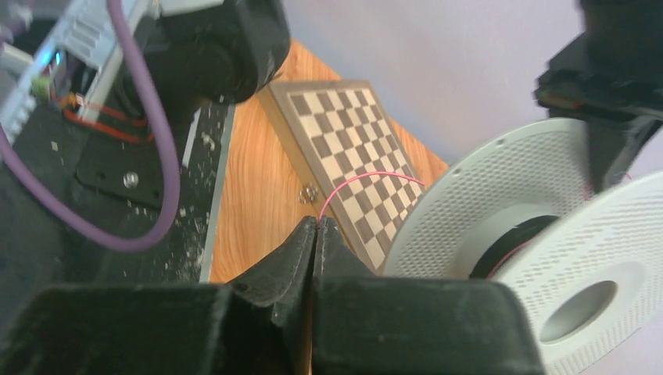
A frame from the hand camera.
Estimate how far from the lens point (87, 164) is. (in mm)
It's 243 mm away.
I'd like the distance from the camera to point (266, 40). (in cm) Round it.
The depth is 23 cm.
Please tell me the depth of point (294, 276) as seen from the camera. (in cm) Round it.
I'd say 8 cm.
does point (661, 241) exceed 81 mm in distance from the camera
yes
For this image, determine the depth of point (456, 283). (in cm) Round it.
That's 3 cm.
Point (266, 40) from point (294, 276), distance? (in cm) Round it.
Roughly 19 cm.
